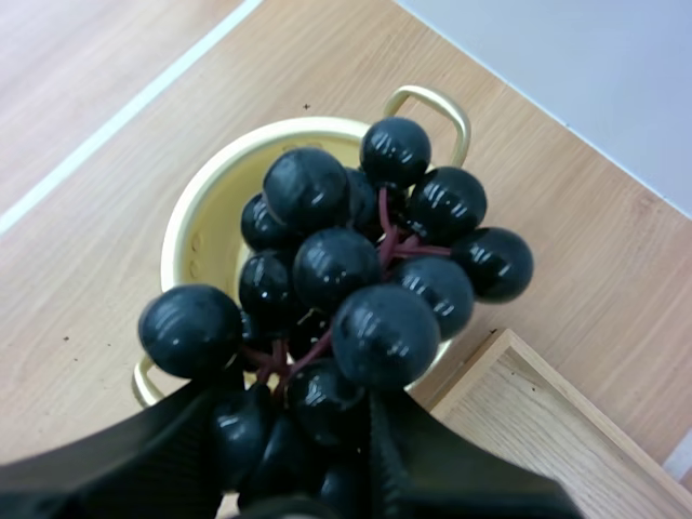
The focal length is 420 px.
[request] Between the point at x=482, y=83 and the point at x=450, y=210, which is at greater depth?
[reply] The point at x=482, y=83 is further.
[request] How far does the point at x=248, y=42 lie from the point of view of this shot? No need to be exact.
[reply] 340 mm, roughly.
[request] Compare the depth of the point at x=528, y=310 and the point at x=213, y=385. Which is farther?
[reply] The point at x=528, y=310 is the farther one.
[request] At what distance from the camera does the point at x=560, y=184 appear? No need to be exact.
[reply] Close to 296 mm.
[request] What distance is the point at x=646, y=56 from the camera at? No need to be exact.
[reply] Depth: 308 mm.
